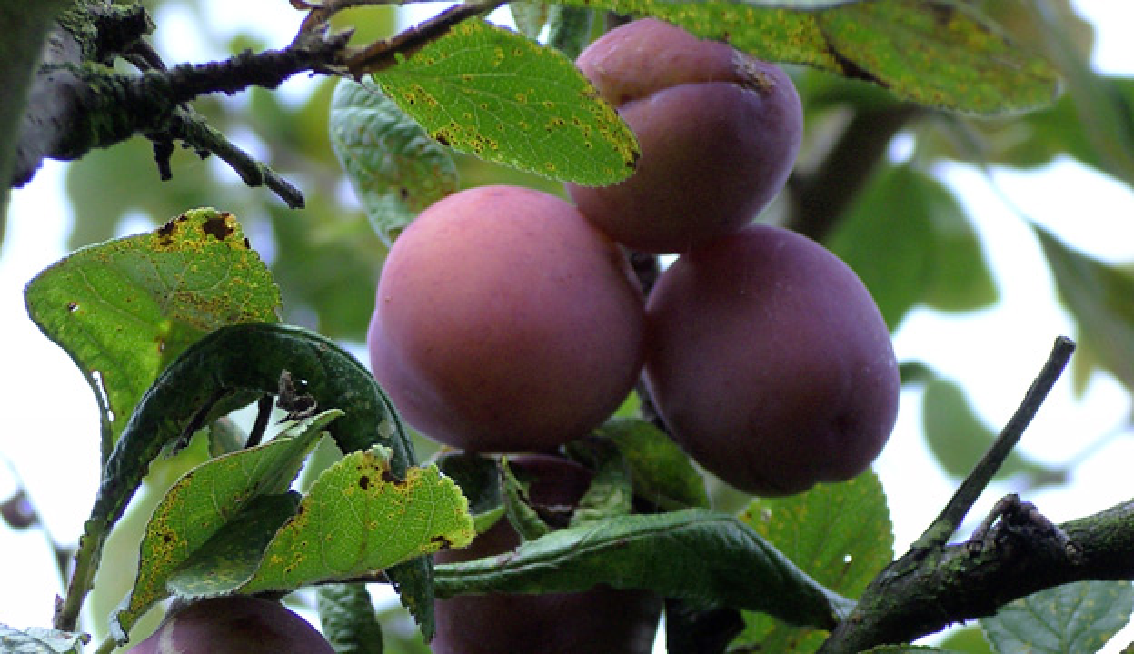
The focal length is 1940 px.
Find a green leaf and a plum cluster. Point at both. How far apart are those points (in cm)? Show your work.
Green leaf: pixel (656, 567), depth ≈ 27.7 cm
Plum cluster: pixel (587, 324), depth ≈ 29.8 cm
Offset across the image ≈ 3.6 cm
Depth offset = 29.8 - 27.7 = 2.1 cm
Total distance = √(offset across the image² + depth offset²) = √(3.6² + 2.1²) = 4.2 cm
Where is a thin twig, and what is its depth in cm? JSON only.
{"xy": [996, 451], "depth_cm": 27.4}
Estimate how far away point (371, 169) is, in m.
0.34
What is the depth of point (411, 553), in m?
0.25
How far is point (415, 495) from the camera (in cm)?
24.7
